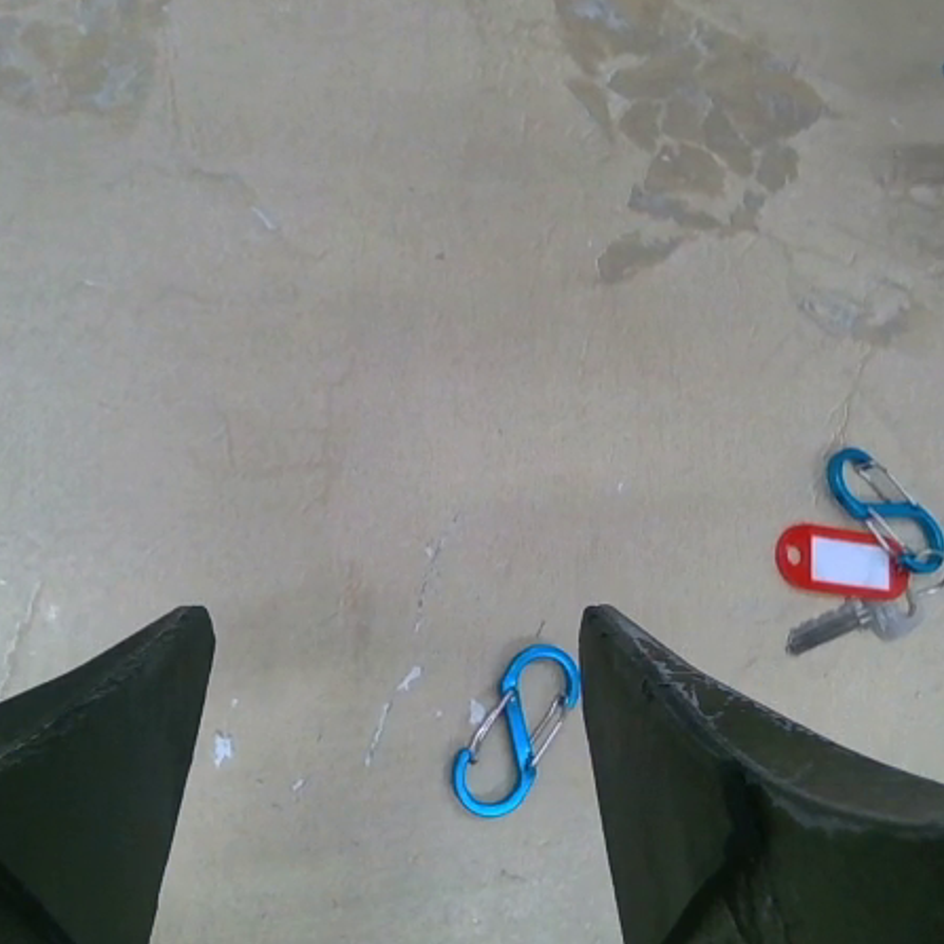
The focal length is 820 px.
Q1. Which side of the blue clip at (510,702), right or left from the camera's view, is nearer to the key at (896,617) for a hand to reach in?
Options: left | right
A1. right

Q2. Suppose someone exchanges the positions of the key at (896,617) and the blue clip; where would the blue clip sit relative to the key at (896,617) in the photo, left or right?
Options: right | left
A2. right

